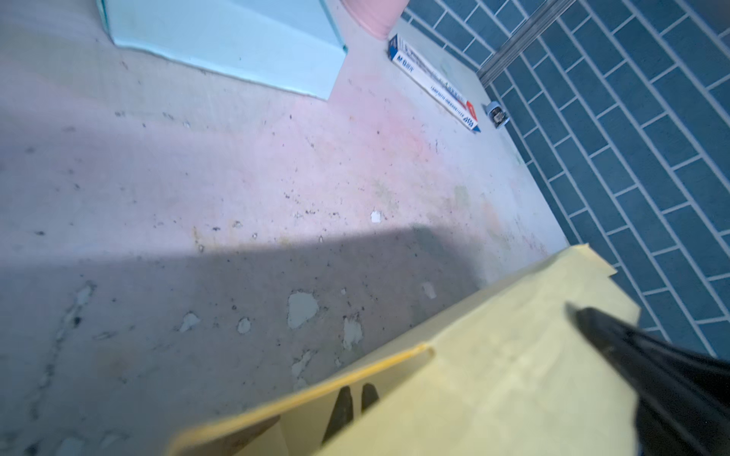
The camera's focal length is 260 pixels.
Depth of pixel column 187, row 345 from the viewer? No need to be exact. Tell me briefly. Its depth is about 4in.
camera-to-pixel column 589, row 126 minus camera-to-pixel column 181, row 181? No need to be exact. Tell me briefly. About 17in further away.
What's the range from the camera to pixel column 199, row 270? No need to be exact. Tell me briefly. It's 5in away.
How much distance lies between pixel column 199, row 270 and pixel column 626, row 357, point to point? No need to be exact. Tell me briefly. Roughly 7in.
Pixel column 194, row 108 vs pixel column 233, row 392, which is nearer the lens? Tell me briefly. Pixel column 233, row 392 is nearer.
